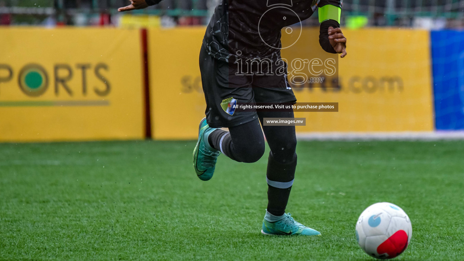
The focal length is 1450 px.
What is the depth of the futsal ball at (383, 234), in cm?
684.4
